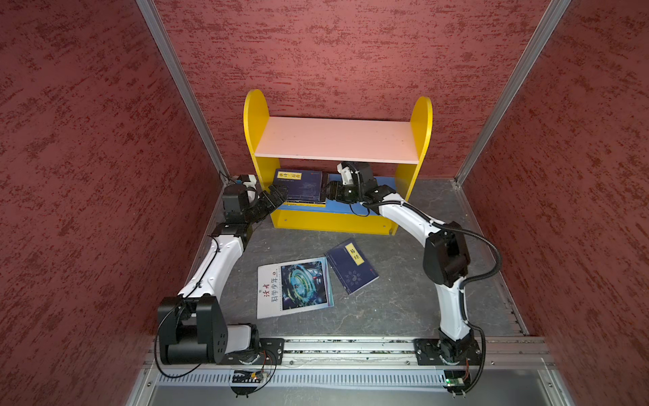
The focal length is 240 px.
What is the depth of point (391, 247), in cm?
101.1
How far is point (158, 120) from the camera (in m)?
0.79
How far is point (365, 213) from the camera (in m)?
0.81
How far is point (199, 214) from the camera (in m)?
1.05
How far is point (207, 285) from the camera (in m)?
0.46
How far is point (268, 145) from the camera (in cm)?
76.9
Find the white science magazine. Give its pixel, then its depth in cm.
(290, 287), 88.0 cm
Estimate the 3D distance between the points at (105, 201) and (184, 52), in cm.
56.3
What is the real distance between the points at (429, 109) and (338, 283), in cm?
64.5
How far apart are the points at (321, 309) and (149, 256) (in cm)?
56.9
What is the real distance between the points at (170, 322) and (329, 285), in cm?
54.9
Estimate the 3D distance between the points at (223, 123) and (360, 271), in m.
0.84
